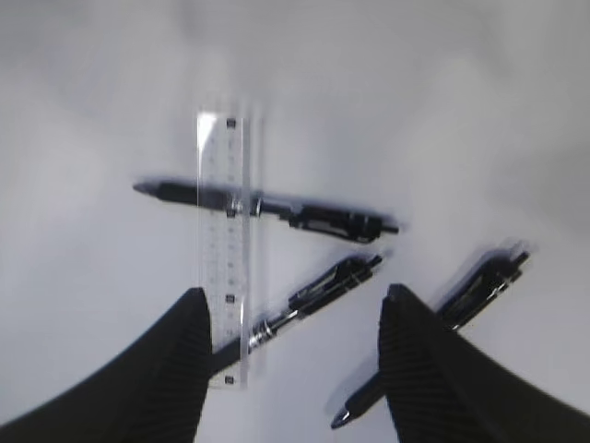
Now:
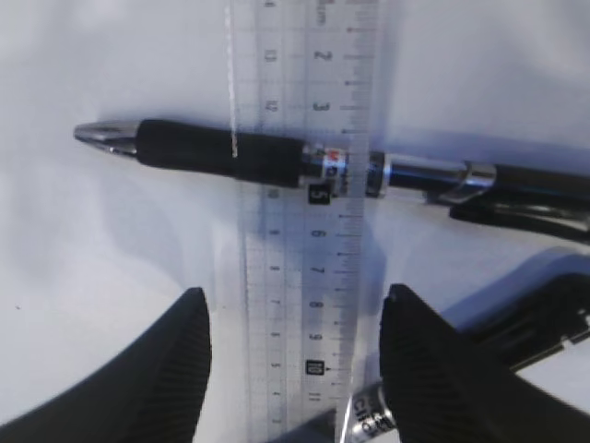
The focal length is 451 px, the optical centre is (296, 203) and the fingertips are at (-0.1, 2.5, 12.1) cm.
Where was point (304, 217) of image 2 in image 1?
[224, 223]
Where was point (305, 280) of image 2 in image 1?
[225, 251]
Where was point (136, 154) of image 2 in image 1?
[158, 196]
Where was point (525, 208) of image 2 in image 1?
[319, 223]
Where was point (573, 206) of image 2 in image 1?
[338, 221]
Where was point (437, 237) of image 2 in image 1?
[287, 236]
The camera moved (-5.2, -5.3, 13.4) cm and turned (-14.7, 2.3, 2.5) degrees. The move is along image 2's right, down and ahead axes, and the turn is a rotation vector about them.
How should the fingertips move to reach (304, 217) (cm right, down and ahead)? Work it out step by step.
Match in image 1: (224, 223)
Lens distortion: small
Without the rotation = (224, 223) rotated by (14.7, -2.3, -2.5) degrees = (202, 109)
Parallax in y = 109 - 217 = -108 px
Pixels from centre = 109 - 203 = -94 px
Depth = (focal length * move down - pixels from centre * move ahead) / parallax = (451 * (-5.3) - (-94) * 13.4) / (-108) = (-2390.3 - (-1259.6)) / (-108) = -1130.7 / (-108) = 10.5 cm
Right of the camera = (x - centre x) * depth / focal length = (304 - 296) * 10.5 / 451 = 0.2 cm
Down from the camera = (y - centre y) * depth / focal length = (217 - 203) * 10.5 / 451 = 0.3 cm
From the fingertips = (right, down, depth) - fingertips = (0.2, 0.3, 10.5) - (-0.1, 2.5, 12.1) = (0.3, -2.2, -1.6) cm
Would closing now pinch that exact spot? no
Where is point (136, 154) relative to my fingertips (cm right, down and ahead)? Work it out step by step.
Match in image 1: (158, 196)
Lens distortion: small
Without the rotation = (158, 196) rotated by (14.7, -2.3, -2.5) degrees = (130, 83)
Parallax in y = 83 - 154 = -71 px
Pixels from centre = 83 - 203 = -120 px
Depth = (focal length * move down - pixels from centre * move ahead) / parallax = (451 * (-5.3) - (-120) * 13.4) / (-71) = (-2390.3 - (-1608)) / (-71) = -782.3 / (-71) = 11.0 cm
Right of the camera = (x - centre x) * depth / focal length = (136 - 296) * 11.0 / 451 = -3.9 cm
Down from the camera = (y - centre y) * depth / focal length = (154 - 203) * 11.0 / 451 = -1.2 cm
From the fingertips = (right, down, depth) - fingertips = (-3.9, -1.2, 11.0) - (-0.1, 2.5, 12.1) = (-3.8, -3.7, -1.1) cm
Would closing now pinch that exact spot? no
